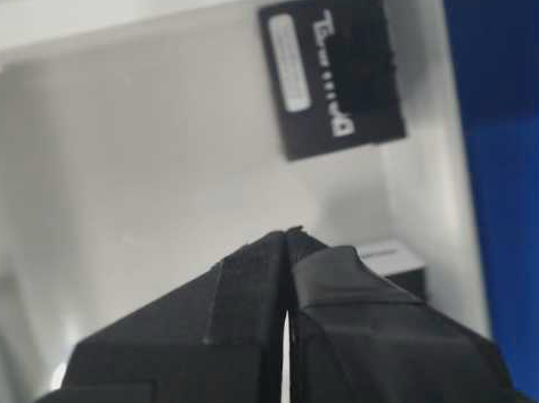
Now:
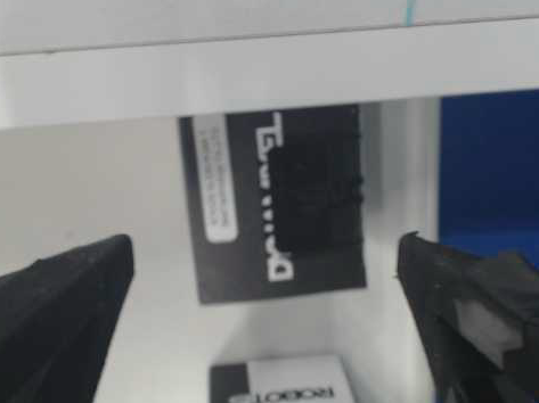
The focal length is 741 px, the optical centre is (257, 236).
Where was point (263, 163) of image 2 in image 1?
[321, 47]
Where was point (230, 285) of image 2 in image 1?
[308, 143]
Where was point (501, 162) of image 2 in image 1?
[502, 67]
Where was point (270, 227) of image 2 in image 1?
[332, 95]
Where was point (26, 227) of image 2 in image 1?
[148, 155]
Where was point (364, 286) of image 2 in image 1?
[404, 136]
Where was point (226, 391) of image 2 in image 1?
hidden
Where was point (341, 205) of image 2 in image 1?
[380, 73]
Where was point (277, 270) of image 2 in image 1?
[340, 127]
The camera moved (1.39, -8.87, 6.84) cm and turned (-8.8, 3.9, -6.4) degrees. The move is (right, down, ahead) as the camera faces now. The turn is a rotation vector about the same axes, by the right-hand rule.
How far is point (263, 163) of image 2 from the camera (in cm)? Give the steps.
In image 1: (321, 47)
Lens distortion: small
Without the rotation = (321, 47) rotated by (8.8, -3.9, 6.4) degrees = (301, -73)
Disparity in y = -73 - 163 = -236 px
Pixels from centre = -73 - 236 = -309 px
Depth = (focal length * move down - pixels from centre * move ahead) / disparity = (741 * (-8.87) - (-309) * 6.84) / (-236) = (-6572.67 - (-2113.56)) / (-236) = -4459.11 / (-236) = 18.9 cm
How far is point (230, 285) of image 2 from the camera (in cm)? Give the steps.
In image 1: (308, 143)
Lens distortion: small
Without the rotation = (308, 143) rotated by (8.8, -3.9, 6.4) degrees = (275, 29)
Disparity in y = 29 - 285 = -256 px
Pixels from centre = 29 - 236 = -207 px
Depth = (focal length * move down - pixels from centre * move ahead) / disparity = (741 * (-8.87) - (-207) * 6.84) / (-256) = (-6572.67 - (-1415.88)) / (-256) = -5156.79 / (-256) = 20.1 cm
